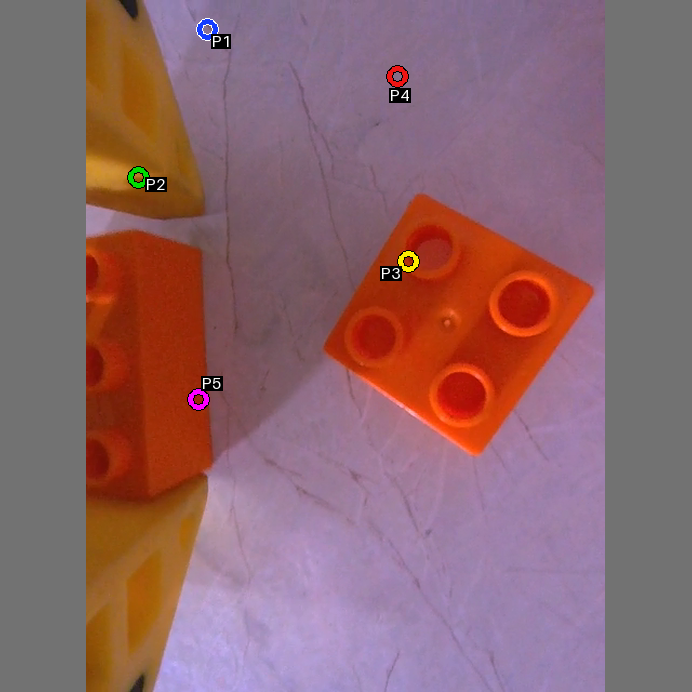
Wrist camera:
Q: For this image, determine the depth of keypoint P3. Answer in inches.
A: I'd estimate 2.6 inches.
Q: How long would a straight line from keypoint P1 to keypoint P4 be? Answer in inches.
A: It comes to 1.8 inches.
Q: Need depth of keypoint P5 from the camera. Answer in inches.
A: 3.5 inches.
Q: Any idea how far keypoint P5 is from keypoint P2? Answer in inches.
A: Roughly 1.7 inches in a straight line.
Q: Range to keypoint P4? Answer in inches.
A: The depth is 3.1 inches.
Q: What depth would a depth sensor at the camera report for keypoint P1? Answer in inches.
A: Estimated at 3.6 inches.
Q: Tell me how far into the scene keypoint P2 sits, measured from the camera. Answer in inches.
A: That's 2.8 inches.
